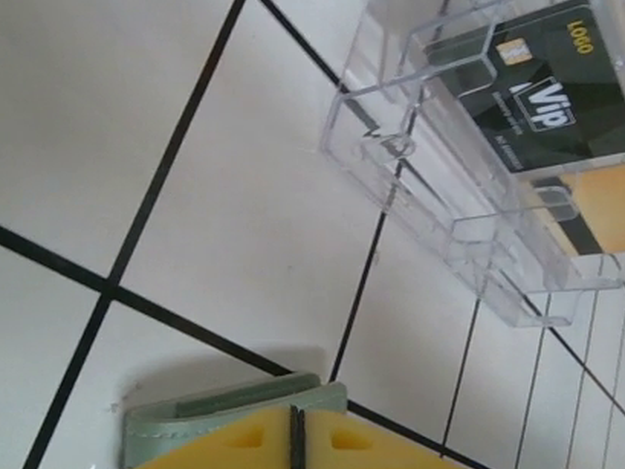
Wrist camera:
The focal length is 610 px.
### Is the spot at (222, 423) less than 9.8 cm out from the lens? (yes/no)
No

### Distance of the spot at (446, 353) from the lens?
Around 28.7 cm

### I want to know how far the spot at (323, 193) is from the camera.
Around 21.0 cm

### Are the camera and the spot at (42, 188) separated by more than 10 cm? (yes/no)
Yes

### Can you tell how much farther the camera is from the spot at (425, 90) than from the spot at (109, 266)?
Around 10.9 cm

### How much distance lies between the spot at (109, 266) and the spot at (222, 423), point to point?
Around 5.1 cm

